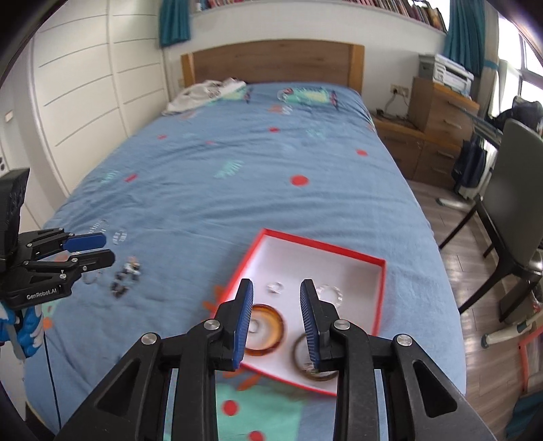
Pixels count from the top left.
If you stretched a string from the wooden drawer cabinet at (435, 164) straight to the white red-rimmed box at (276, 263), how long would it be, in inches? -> 65.5 inches
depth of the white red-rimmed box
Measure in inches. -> 13.3 inches
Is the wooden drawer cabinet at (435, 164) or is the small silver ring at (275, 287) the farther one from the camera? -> The wooden drawer cabinet
